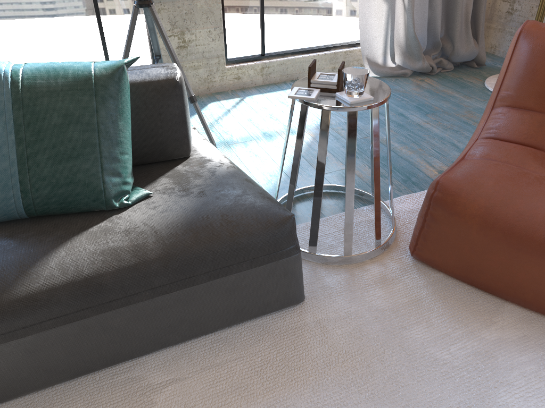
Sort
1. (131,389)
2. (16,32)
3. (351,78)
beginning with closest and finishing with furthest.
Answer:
1. (131,389)
2. (351,78)
3. (16,32)

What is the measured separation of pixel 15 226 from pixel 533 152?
1.82 m

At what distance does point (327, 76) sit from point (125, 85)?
2.34ft

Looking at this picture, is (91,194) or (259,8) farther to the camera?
(259,8)

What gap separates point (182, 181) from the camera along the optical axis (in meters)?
1.62

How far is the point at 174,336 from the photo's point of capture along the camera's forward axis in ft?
4.84

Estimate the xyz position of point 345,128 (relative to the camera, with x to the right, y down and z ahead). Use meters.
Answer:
(0.44, -0.46, 2.86)

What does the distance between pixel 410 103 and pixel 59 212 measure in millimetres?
2463

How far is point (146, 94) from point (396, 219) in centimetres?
116

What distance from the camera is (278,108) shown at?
314 cm

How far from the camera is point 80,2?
9.32 ft

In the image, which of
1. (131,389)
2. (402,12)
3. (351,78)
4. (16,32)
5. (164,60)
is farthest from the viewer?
(402,12)

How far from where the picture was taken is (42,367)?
133 centimetres

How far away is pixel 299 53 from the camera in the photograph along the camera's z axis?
3557mm

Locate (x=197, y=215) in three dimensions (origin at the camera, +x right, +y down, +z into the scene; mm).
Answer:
(-232, 35, 1452)

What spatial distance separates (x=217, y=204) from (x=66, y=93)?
0.55 meters

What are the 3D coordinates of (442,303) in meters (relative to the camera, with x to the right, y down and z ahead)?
(0.59, 0.35, 1.64)

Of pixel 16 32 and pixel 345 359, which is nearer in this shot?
pixel 345 359

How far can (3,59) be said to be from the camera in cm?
283

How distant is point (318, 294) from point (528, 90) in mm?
1151

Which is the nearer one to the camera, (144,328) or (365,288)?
(144,328)

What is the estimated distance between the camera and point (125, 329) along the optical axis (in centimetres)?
139

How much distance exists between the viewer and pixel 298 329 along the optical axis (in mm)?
1553
